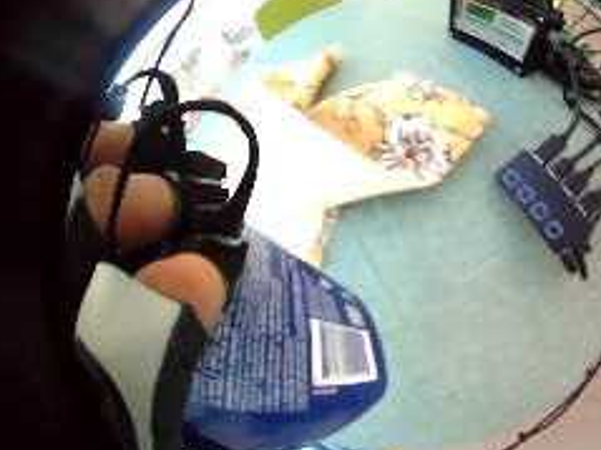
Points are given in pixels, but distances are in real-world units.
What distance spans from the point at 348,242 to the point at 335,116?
140mm

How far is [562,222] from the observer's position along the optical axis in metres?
0.06

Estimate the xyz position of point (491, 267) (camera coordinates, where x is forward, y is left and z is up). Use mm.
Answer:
(116, -155, -35)

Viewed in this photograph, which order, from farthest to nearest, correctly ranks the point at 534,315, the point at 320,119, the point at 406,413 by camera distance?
the point at 320,119 > the point at 406,413 > the point at 534,315

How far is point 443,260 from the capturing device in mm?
143

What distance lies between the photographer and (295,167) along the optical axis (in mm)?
238

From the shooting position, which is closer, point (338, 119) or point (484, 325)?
point (484, 325)

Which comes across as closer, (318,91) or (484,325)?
(484,325)

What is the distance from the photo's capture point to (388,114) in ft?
0.55

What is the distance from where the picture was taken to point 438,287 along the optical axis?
14.3 centimetres

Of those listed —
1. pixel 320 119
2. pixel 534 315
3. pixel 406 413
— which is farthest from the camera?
pixel 320 119

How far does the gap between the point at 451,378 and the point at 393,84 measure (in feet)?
1.04

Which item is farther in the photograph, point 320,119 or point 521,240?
point 320,119

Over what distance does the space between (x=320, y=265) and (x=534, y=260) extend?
8.36 inches

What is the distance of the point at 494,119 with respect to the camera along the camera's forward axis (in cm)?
12.5

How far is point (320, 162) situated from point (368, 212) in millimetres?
77

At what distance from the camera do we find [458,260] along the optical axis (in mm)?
135

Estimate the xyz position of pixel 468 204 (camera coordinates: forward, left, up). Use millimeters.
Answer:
(134, -141, 21)

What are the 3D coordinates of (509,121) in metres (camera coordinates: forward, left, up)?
(0.115, -0.193, 0.119)

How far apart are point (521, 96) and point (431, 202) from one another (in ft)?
0.60

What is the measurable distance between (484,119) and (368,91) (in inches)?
4.92

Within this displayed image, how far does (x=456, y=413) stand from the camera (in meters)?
0.11

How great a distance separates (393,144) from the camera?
166mm
